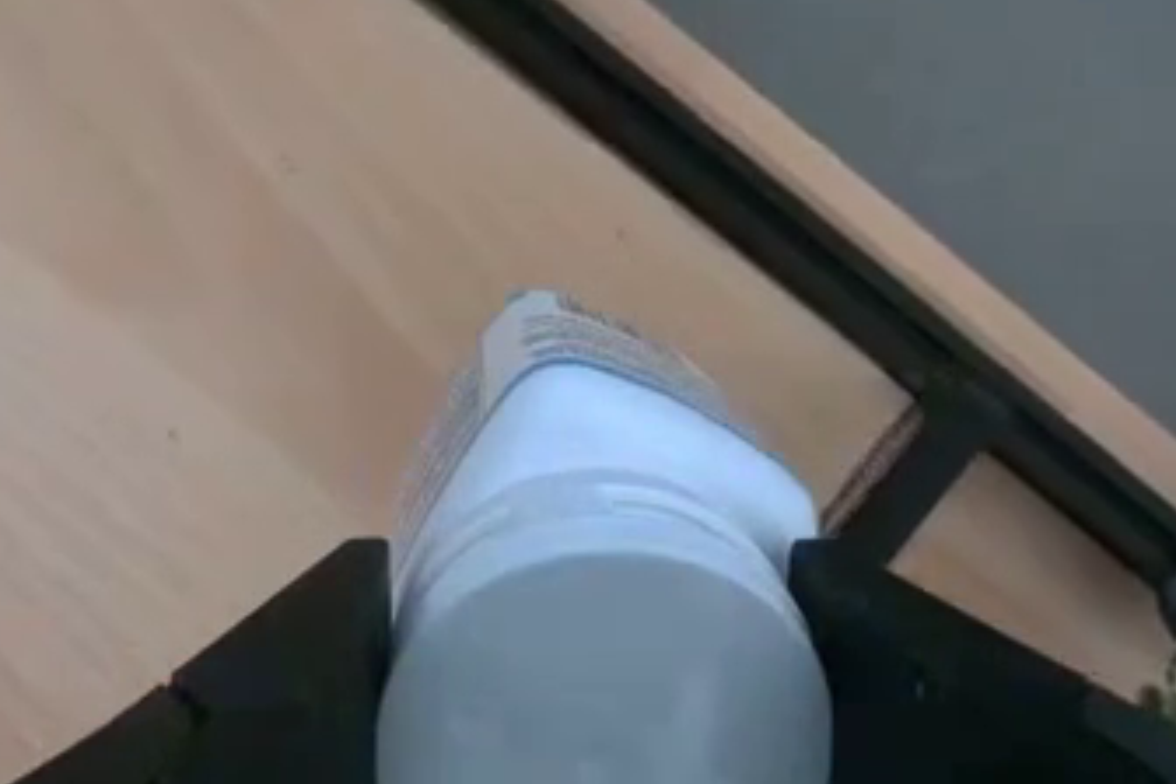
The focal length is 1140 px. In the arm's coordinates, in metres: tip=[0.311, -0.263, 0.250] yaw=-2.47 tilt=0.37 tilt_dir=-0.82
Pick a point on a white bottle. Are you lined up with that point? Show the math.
White bottle: pixel (603, 670)
Where the gripper would land: (603, 580)
Error right in the image ≈ -0.001 m
Error up in the image ≈ -0.003 m
Image right, in the arm's axes = (cos(yaw), sin(yaw)) = (cos(-2.47), sin(-2.47)) = (-0.783, -0.622)
Image up, in the arm's axes = (-sin(yaw), cos(yaw)) = (0.622, -0.783)
Move = error right · image right + error up · image up = -0.001 · (-0.783, -0.622) + (-0.003) · (0.622, -0.783) = (-0.001, 0.003) m
New position = tip + move = (0.311, -0.263) + (-0.001, 0.003) = (0.310, -0.260) m
Distance to move = √((-0.001)² + 0.003²) = 0.003 m
Lined up (within 0.02 m)? 0.003 < 0.02, so yes
